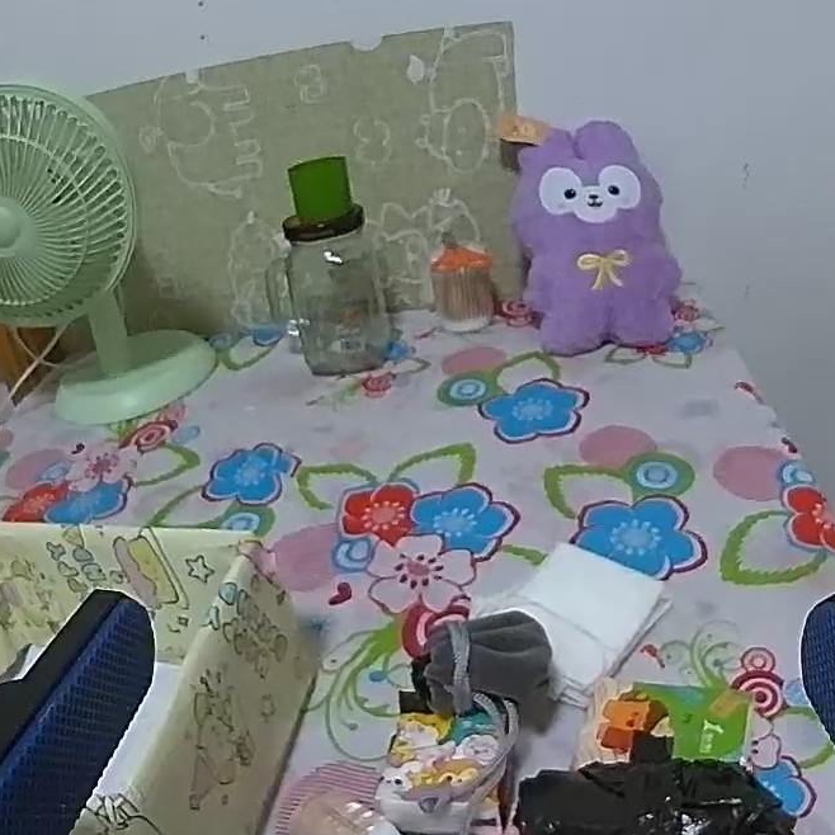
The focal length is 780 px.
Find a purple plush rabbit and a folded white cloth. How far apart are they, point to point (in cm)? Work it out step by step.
Purple plush rabbit: pixel (598, 237), depth ≈ 66.2 cm
Folded white cloth: pixel (604, 605), depth ≈ 37.5 cm
Difference across the image ≈ 23.7 cm
Depth difference = 66.2 - 37.5 = 28.7 cm
Total distance = √(difference across the image² + depth difference²) = √(23.7² + 28.7²) = 37.2 cm
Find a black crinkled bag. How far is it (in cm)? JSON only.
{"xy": [655, 815], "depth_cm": 24.4}
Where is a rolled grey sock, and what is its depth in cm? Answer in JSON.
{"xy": [490, 659], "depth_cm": 30.7}
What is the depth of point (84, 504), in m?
0.552
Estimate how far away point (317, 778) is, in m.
0.322
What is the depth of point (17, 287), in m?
0.569
